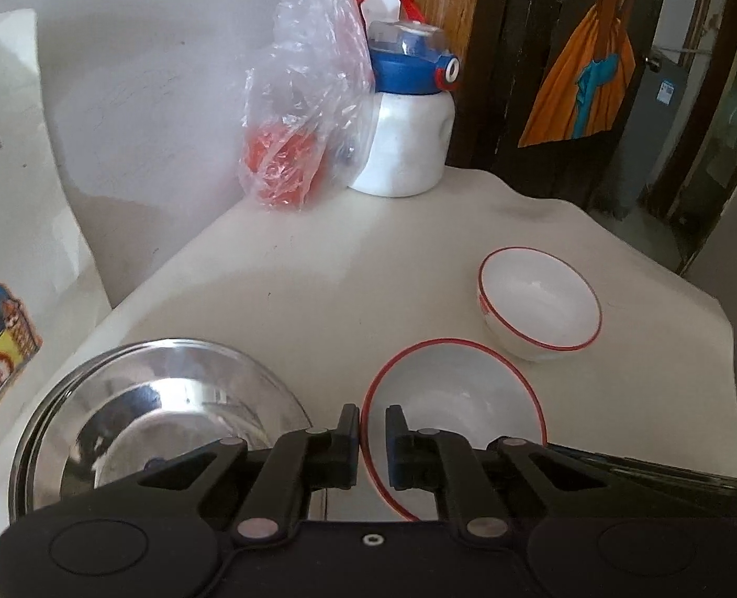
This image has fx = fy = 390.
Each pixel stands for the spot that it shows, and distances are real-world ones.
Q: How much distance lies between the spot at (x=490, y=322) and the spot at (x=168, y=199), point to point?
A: Approximately 24.5 cm
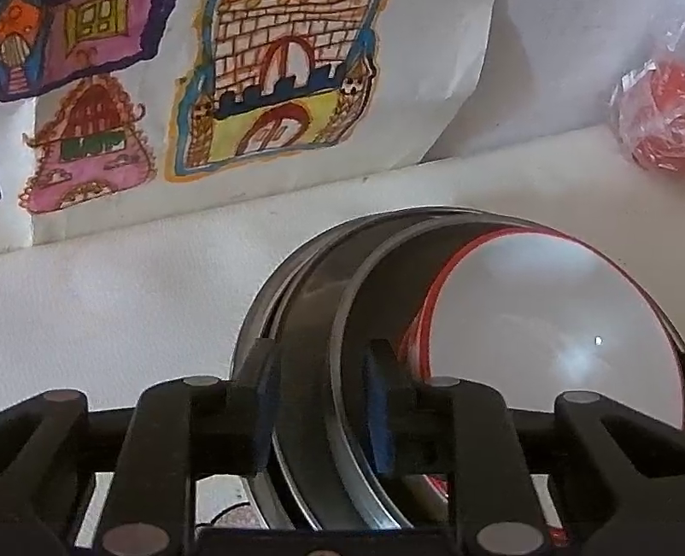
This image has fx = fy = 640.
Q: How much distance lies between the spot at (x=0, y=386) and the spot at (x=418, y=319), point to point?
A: Approximately 13.2 cm
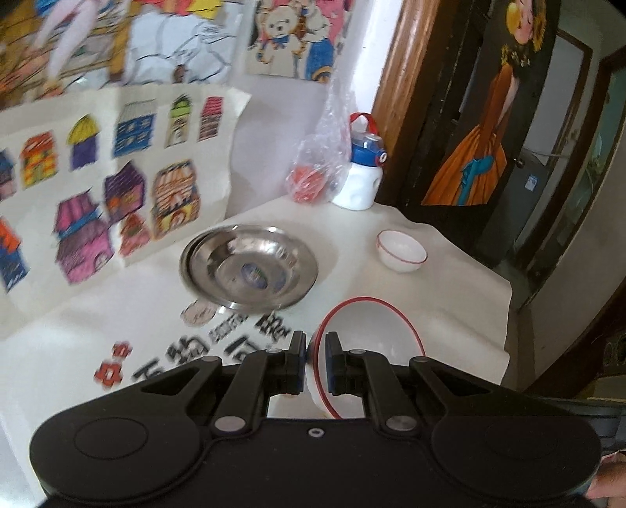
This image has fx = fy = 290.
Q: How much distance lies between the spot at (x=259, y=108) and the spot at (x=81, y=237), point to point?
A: Approximately 31.7 cm
